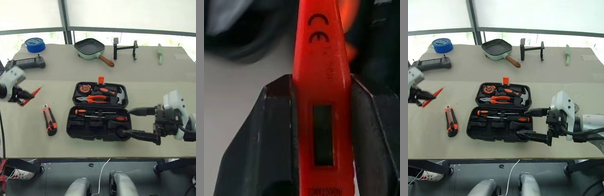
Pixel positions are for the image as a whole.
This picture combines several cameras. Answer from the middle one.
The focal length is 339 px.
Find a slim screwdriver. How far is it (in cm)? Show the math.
Position in the image: (318, 68)
Edges: (294, 64), (347, 62)
Size in the image = √((347 − 294)² + (64 − 62)²) = 53 px
Actual size ≈ 1.4 cm
Distance from the camera = focal length × actual size ÷ size in the image = 339 × 1.4 ÷ 53 = 9.0 cm
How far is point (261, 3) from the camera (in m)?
0.197
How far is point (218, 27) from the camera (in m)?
0.193
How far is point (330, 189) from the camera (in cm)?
9.0
